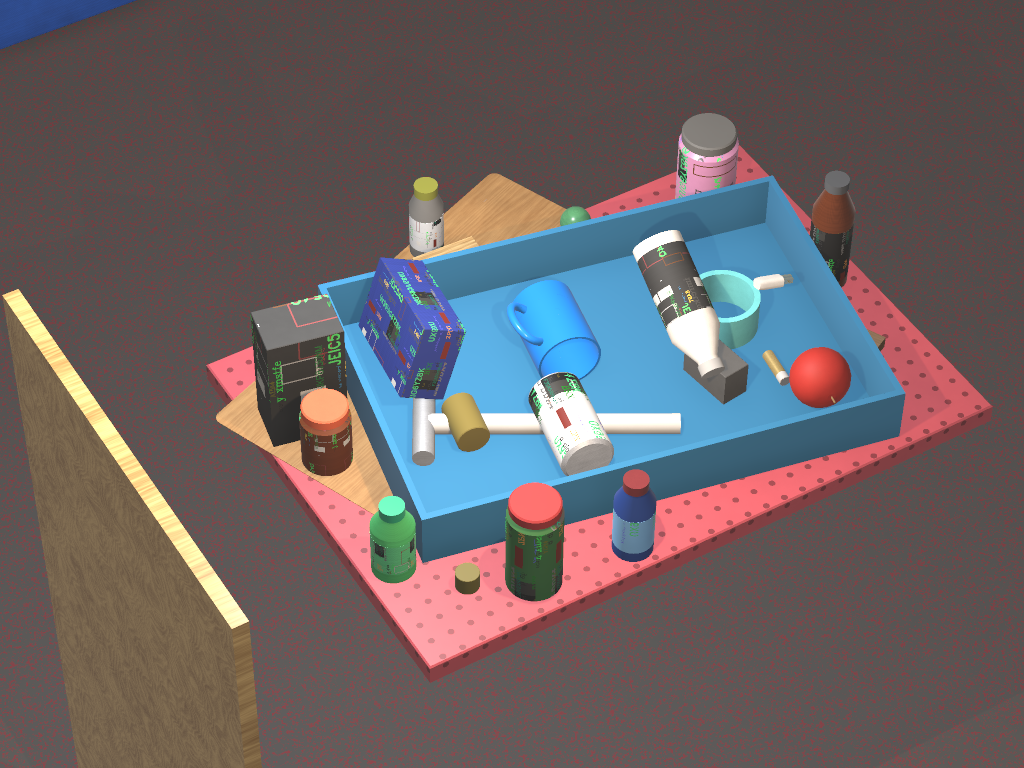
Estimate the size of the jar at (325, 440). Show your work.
Real size ≈ 10.4 cm
Edge pixels: (323, 389), (327, 475)
Apparent size = √((327 − 323)² + (475 − 389)²) = 86 px
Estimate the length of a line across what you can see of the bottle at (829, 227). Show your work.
Real size ≈ 5.0 cm
Edge pixels: (811, 225), (852, 230)
Apparent size = √((852 − 811)² + (230 − 225)²) = 41 px
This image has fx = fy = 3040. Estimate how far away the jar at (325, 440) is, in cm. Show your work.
Depth = focal length × real size / apparent size = 3040 × 10.4 / 86 = 367.6 cm
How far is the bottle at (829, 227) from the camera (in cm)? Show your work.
Depth = focal length × real size / apparent size = 3040 × 5.0 / 41 = 370.7 cm
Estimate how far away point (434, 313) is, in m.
3.591
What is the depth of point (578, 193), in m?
5.035
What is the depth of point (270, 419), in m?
3.585
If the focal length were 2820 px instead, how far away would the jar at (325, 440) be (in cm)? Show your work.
Depth = focal length × real size / apparent size = 2820 × 10.4 / 86 = 341.0 cm
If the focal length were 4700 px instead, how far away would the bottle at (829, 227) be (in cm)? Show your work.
Depth = focal length × real size / apparent size = 4700 × 5.0 / 41 = 573.2 cm
